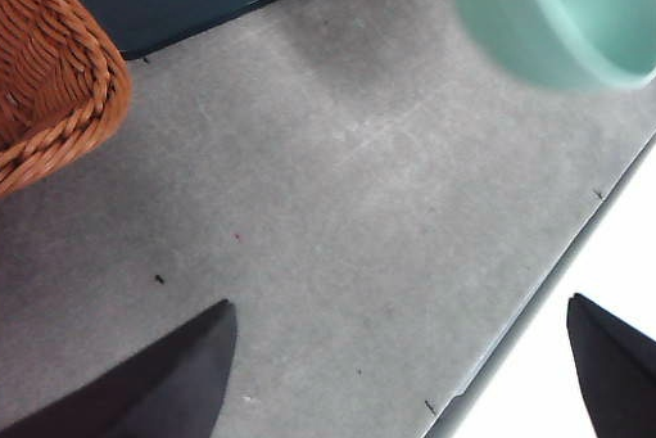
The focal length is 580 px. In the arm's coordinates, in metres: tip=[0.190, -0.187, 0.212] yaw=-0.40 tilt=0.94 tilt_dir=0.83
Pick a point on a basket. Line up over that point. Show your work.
Basket: at (55, 76)
Going straight down, the gripper lands at: (240, 418)
Gap right in the picture ≈ -0.107 m
Gap up in the picture ≈ 0.130 m
Picture right, in the arm's axes = (cos(yaw), sin(yaw)) = (cos(-0.40), sin(-0.40)) = (0.921, -0.389)
Picture up, in the arm's axes = (-sin(yaw), cos(yaw)) = (0.389, 0.921)
Move = gap right × picture right + gap up × picture up = -0.107 × (0.921, -0.389) + 0.130 × (0.389, 0.921) = (-0.048, 0.161) m
Target = tip + move = (0.190, -0.187) + (-0.048, 0.161) = (0.142, -0.026) m
Length of the move = √((-0.048)² + 0.161²) = 0.168 m
Already lined up (within 0.02 m)? 0.168 ≥ 0.02, so no
